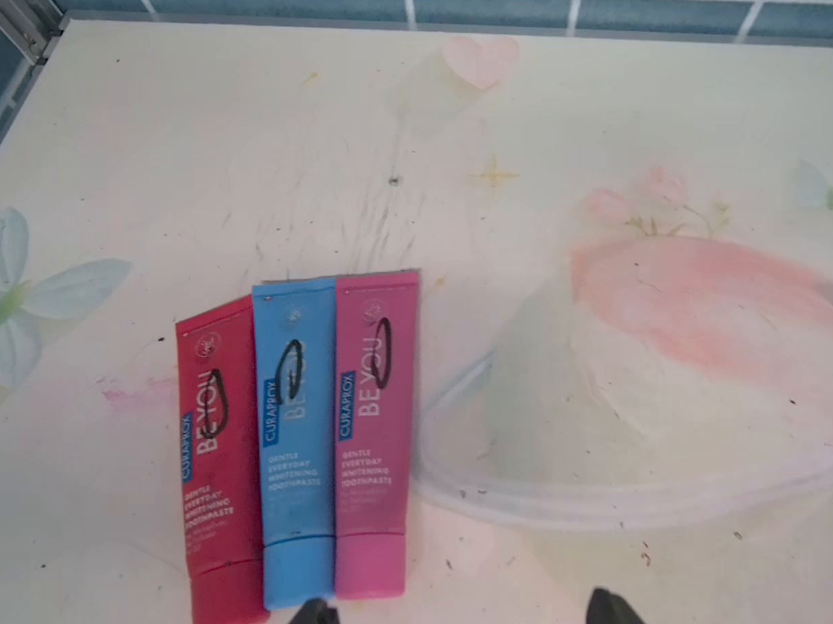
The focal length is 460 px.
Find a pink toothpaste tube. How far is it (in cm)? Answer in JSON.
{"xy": [374, 299], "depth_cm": 23.8}
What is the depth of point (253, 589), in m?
0.182
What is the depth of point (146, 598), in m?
0.202
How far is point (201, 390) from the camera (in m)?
0.220
